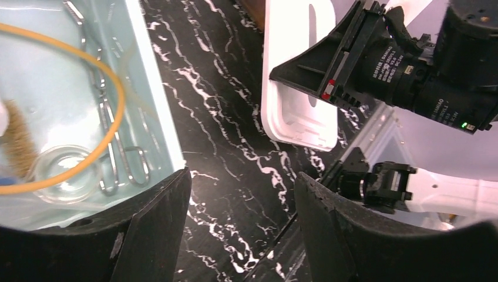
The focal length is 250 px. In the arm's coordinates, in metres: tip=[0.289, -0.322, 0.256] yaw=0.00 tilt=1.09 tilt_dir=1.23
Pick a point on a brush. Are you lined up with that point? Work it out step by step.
Brush: pixel (17, 144)
Spot straight below the gripper: (150, 172)
Error right in the picture ~ -0.138 m
Error up in the picture ~ 0.031 m
Picture right, in the arm's axes = (cos(yaw), sin(yaw)) = (cos(0.00), sin(0.00)) = (1.000, 0.000)
Picture up, in the arm's axes = (-sin(yaw), cos(yaw)) = (0.000, 1.000)
Move = error right * picture right + error up * picture up = -0.138 * (1.000, 0.000) + 0.031 * (0.000, 1.000) = (-0.138, 0.031) m
Target = tip + move = (0.289, -0.322) + (-0.138, 0.031) = (0.151, -0.291) m
Distance to move = sqrt((-0.138)**2 + 0.031**2) = 0.141 m
Lined up (within 0.02 m)? 0.141 >= 0.02, so no
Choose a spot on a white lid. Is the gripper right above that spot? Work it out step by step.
White lid: pixel (298, 117)
Spot straight below the gripper: (150, 172)
Error right in the picture ~ 0.171 m
Error up in the picture ~ 0.077 m
Picture right, in the arm's axes = (cos(yaw), sin(yaw)) = (cos(0.00), sin(0.00)) = (1.000, 0.000)
Picture up, in the arm's axes = (-sin(yaw), cos(yaw)) = (0.000, 1.000)
Move = error right * picture right + error up * picture up = 0.171 * (1.000, 0.000) + 0.077 * (0.000, 1.000) = (0.171, 0.077) m
Target = tip + move = (0.289, -0.322) + (0.171, 0.077) = (0.460, -0.245) m
Distance to move = sqrt(0.171**2 + 0.077**2) = 0.188 m
Lined up (within 0.02 m)? 0.188 >= 0.02, so no
